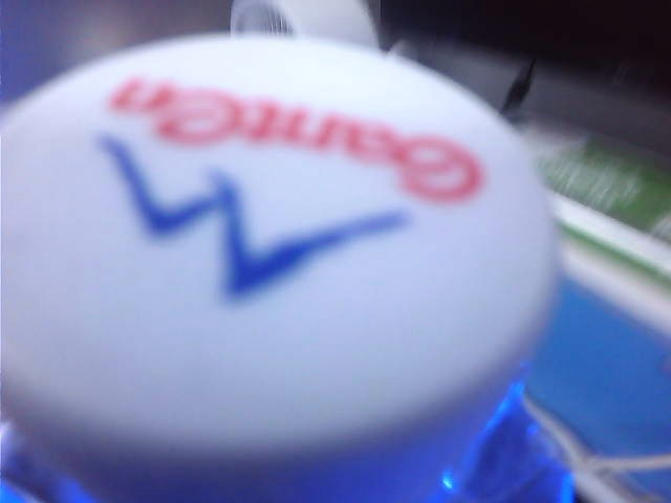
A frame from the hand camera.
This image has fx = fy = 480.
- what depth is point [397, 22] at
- Roughly 489 millimetres.
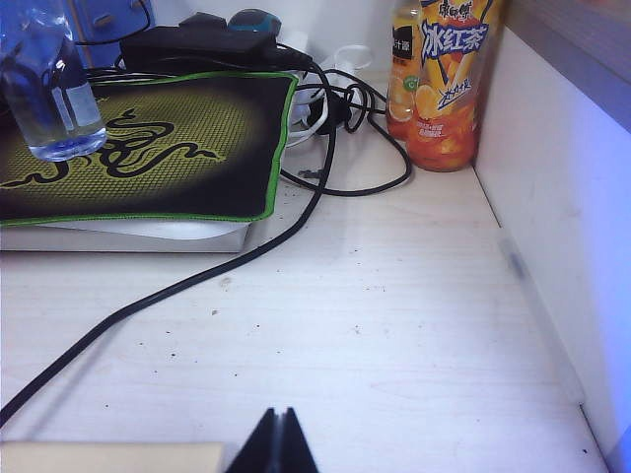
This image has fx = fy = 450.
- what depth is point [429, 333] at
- Roughly 281 millimetres.
